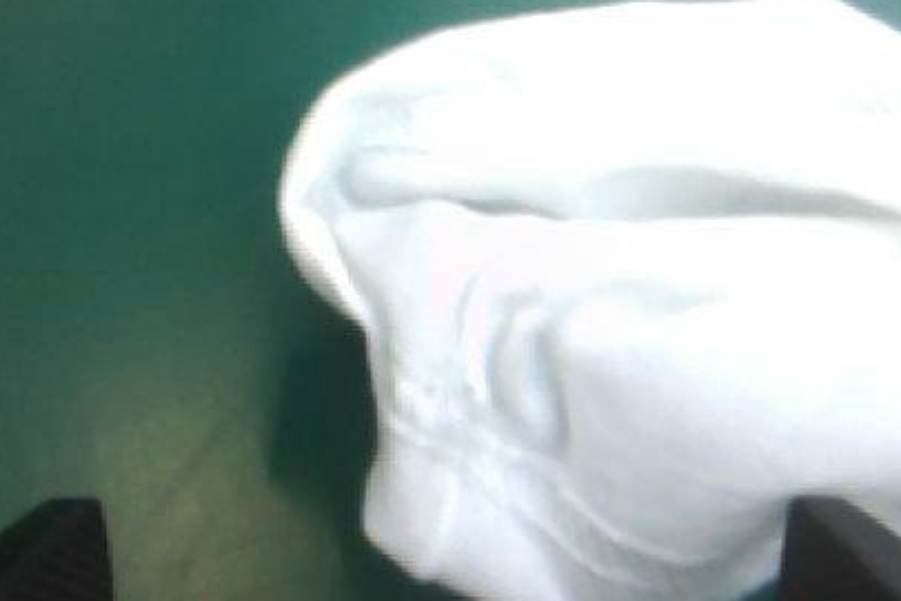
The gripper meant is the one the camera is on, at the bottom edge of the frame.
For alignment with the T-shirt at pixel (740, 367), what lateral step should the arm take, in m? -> 0.030 m right.
